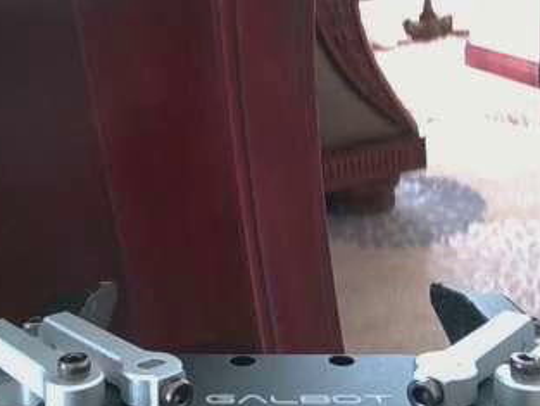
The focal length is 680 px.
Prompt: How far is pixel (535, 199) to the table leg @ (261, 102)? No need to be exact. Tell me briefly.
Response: roughly 41 inches

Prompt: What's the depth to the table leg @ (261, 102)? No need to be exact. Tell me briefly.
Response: About 19 inches.

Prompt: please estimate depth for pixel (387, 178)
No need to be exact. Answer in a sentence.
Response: Pixel (387, 178) sits about 53 inches away.

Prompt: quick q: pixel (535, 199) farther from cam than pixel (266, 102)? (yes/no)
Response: Yes.

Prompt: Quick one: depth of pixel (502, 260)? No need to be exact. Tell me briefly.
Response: Estimated at 46 inches.

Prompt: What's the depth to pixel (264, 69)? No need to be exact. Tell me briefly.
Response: 18 inches, roughly.

